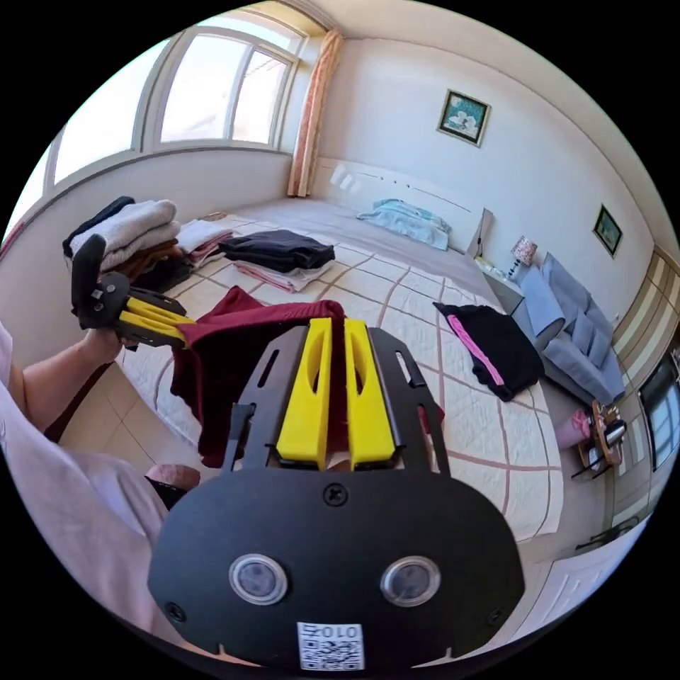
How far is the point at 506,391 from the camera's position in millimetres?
397

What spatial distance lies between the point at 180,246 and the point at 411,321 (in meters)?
0.80

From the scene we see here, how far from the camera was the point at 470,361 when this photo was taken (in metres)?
0.49

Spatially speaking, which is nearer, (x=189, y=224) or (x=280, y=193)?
(x=189, y=224)

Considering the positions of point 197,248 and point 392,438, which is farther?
point 197,248

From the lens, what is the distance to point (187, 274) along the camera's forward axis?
50.2cm

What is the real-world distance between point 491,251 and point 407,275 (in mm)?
1708

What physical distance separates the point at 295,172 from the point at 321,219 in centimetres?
93.5

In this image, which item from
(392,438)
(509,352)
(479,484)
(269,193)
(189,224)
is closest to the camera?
(392,438)

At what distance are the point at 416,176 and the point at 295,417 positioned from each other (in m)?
2.38

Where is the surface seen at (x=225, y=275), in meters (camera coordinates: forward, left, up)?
(0.549, 0.364, 0.228)

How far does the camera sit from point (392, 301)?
2.032 ft

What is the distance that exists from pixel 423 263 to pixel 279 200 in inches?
60.63

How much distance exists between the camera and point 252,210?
122.4 cm

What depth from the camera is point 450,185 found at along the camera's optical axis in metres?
1.40

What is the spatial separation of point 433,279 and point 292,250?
690 millimetres

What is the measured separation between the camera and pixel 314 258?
538 mm

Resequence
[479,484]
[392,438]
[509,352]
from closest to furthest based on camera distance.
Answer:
[392,438] → [479,484] → [509,352]

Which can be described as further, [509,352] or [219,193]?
[219,193]

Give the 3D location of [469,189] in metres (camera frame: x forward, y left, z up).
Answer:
(1.342, -1.301, 1.568)

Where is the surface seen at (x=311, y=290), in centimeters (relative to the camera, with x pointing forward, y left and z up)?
(57.0, 8.3, 16.8)

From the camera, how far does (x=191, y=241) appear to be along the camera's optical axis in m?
0.51

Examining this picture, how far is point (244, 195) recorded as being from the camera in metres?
1.25
